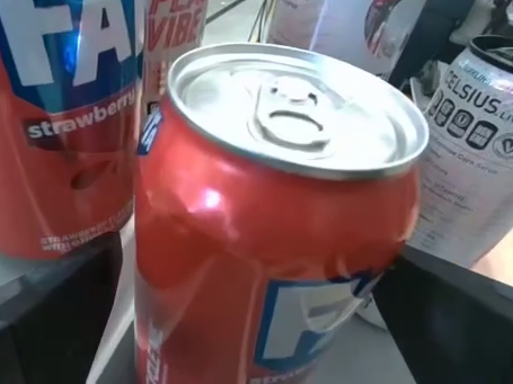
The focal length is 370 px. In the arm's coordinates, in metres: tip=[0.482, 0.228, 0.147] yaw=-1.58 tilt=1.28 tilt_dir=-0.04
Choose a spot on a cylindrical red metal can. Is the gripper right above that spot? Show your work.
Cylindrical red metal can: pixel (282, 145)
Going straight down, the gripper lands at: (243, 248)
Offset right in the picture ≈ -0.002 m
Offset up in the picture ≈ -0.017 m (as if seen from straight overhead; perspective puts the point's pixel above the landing spot)
Picture right, in the arm's axes = (cos(yaw), sin(yaw)) = (cos(-1.58), sin(-1.58)) = (-0.009, -1.000)
Picture up, in the arm's axes = (-sin(yaw), cos(yaw)) = (1.000, -0.009)
Move = offset right × picture right + offset up × picture up = -0.002 × (-0.009, -1.000) + (-0.017) × (1.000, -0.009) = (-0.017, 0.002) m
New position = tip + move = (0.482, 0.228) + (-0.017, 0.002) = (0.465, 0.230) m
Distance to move = √((-0.017)² + 0.002²) = 0.017 m
Lined up (within 0.02 m)? 0.017 < 0.02, so yes
